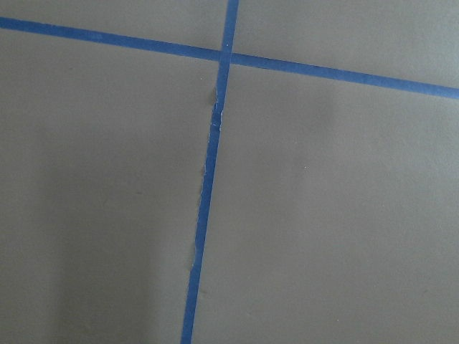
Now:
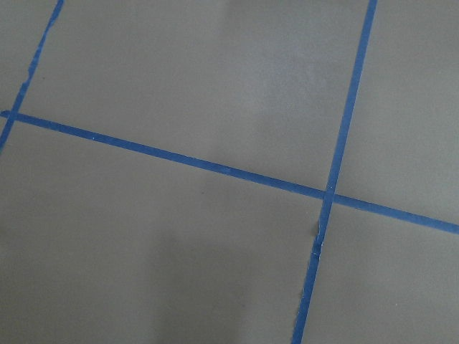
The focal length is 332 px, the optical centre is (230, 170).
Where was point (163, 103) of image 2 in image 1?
out of view
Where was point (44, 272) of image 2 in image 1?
out of view
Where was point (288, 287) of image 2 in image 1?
[188, 165]
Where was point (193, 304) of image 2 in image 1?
[80, 201]
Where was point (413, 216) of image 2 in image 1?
[320, 70]
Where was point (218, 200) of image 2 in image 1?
[92, 75]
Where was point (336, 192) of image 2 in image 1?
[233, 50]
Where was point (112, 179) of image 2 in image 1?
out of view
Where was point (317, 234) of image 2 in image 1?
[215, 102]
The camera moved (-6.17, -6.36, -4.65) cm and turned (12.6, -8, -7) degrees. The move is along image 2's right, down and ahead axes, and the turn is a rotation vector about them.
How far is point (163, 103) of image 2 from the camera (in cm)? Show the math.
Match in image 1: out of view, so can't triangulate
Depth by eye ≈ 40.8 cm
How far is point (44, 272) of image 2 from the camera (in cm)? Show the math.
Match in image 1: out of view, so can't triangulate
Depth by eye ≈ 37.7 cm
